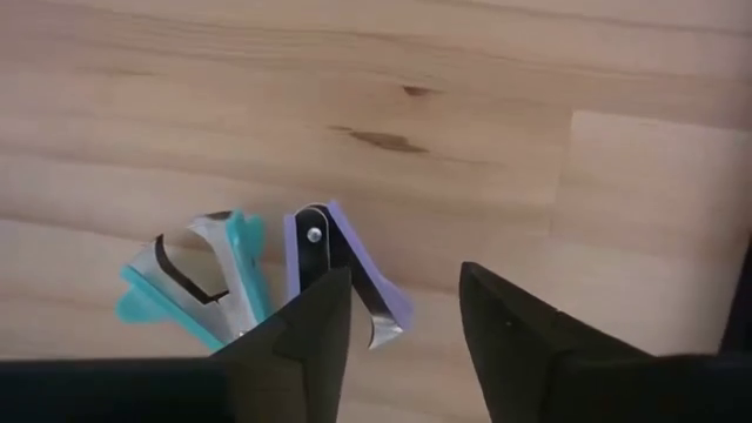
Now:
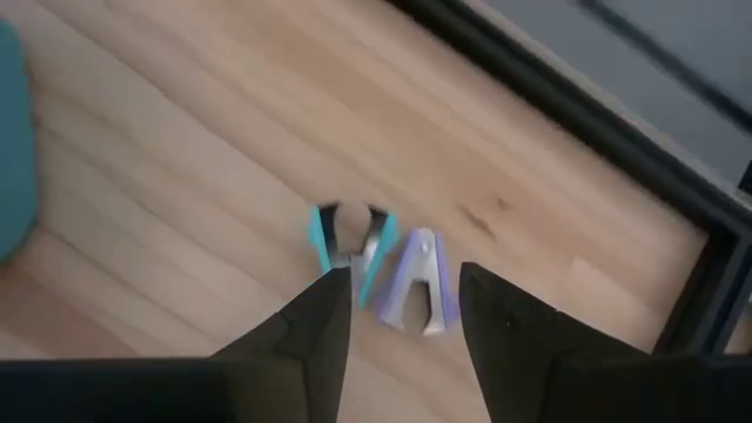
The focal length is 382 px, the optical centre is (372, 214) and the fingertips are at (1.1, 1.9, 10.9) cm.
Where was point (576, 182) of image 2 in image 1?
out of view
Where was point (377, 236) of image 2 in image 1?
[231, 248]
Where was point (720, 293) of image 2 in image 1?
out of view
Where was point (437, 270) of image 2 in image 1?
[353, 255]
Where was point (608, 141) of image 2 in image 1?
out of view
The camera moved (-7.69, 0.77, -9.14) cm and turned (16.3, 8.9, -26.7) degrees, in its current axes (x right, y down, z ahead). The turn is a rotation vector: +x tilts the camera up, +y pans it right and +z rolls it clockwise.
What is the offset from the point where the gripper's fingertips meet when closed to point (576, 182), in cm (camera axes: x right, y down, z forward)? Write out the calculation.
In image 1: out of view, so can't triangulate
Depth by eye ≈ 23.9 cm
Right of the camera = (x − centre x) × depth ÷ focal length = (576 − 372) × 23.9 ÷ 382 = 12.8 cm
Down from the camera = (y − centre y) × depth ÷ focal length = (182 − 214) × 23.9 ÷ 382 = -2.0 cm
From the fingertips = (right, down, depth) − fingertips = (12.8, -2.0, 23.9) − (1.1, 1.9, 10.9) = (11.7, -3.9, 13.0) cm
Would closing now pinch that exact spot? no
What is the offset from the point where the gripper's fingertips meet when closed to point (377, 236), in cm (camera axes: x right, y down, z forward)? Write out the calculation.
In image 1: (231, 248)
Lens distortion: small
Without the rotation = (231, 248) rotated by (-16.3, -8.9, 26.7) degrees = (126, 274)
Parallax in x = 126 − 377 = -251 px
Pixels from centre = 126 − 372 = -246 px
Depth = (focal length × move right − pixels from centre × move ahead) ÷ parallax = (382 × (-7.69) − (-246) × (-9.14)) ÷ (-251) = (-2937.58 − 2248.44) ÷ (-251) = -5186.02 ÷ (-251) = 20.7 cm
Right of the camera = (x − centre x) × depth ÷ focal length = (377 − 372) × 20.7 ÷ 382 = 0.3 cm
Down from the camera = (y − centre y) × depth ÷ focal length = (236 − 214) × 20.7 ÷ 382 = 1.2 cm
From the fingertips = (right, down, depth) − fingertips = (0.3, 1.2, 20.7) − (1.1, 1.9, 10.9) = (-0.8, -0.7, 9.8) cm
Would closing now pinch that exact spot? no
